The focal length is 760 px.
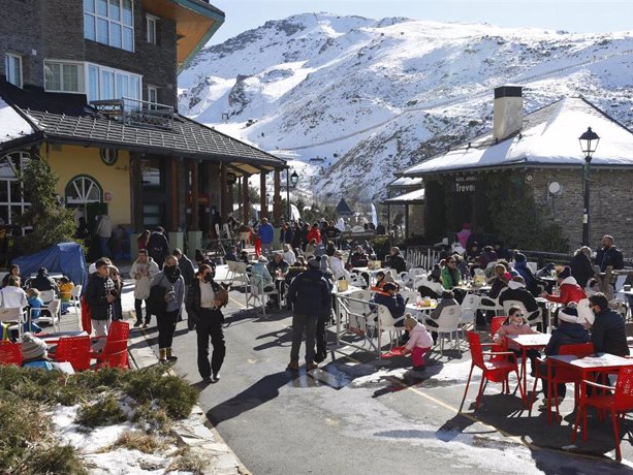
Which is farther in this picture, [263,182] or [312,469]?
[263,182]

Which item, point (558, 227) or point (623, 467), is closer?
point (623, 467)

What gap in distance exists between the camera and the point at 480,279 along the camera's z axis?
15680mm

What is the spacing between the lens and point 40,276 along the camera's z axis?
1436 cm

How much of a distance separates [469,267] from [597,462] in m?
12.2

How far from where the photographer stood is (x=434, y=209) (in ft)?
103

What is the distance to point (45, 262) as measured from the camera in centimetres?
1632

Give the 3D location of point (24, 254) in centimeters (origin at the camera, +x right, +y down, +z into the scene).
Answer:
(-680, 40, 1772)

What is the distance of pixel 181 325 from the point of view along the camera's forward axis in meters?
14.5

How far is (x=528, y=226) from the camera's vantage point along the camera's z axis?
83.3ft

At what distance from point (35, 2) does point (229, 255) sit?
11.8 meters

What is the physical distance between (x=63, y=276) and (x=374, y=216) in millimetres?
25758

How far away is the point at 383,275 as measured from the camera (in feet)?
45.7

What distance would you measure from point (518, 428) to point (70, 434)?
183 inches

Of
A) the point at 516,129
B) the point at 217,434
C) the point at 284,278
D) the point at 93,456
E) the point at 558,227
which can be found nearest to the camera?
the point at 93,456

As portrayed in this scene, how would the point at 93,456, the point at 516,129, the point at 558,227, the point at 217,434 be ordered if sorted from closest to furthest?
the point at 93,456 → the point at 217,434 → the point at 558,227 → the point at 516,129

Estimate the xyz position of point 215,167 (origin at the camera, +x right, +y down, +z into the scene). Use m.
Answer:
(-4.00, -2.75, 30.12)

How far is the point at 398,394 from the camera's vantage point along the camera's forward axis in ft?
31.7

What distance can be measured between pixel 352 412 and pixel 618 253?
9.12 meters

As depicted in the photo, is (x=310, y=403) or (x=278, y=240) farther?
(x=278, y=240)

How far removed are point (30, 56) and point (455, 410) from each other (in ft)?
67.4

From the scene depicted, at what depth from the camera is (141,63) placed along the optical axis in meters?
28.3

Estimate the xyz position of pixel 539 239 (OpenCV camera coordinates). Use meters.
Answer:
(7.37, 0.05, 25.25)
